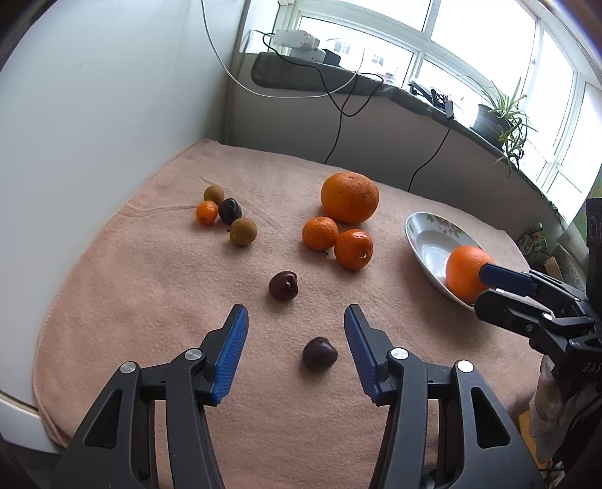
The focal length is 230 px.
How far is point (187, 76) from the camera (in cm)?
24.4
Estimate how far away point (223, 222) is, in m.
0.24
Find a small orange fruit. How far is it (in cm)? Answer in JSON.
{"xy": [354, 243], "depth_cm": 21.5}
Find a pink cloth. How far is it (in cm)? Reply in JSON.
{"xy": [157, 281], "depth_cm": 17.0}
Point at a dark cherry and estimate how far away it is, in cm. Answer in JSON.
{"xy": [318, 355], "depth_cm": 14.4}
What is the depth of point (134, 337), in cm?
13.0
